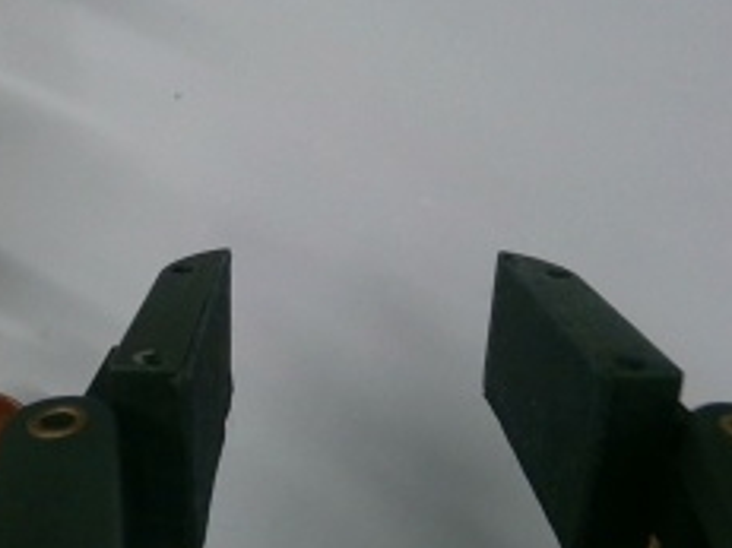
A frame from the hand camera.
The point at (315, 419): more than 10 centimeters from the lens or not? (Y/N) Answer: Y.
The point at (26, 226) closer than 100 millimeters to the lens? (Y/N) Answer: N.
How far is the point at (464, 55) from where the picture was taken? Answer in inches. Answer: Approximately 8.3 inches.
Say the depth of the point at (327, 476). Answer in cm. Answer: Somewhere near 15.2 centimeters.
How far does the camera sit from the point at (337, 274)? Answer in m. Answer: The depth is 0.175 meters.
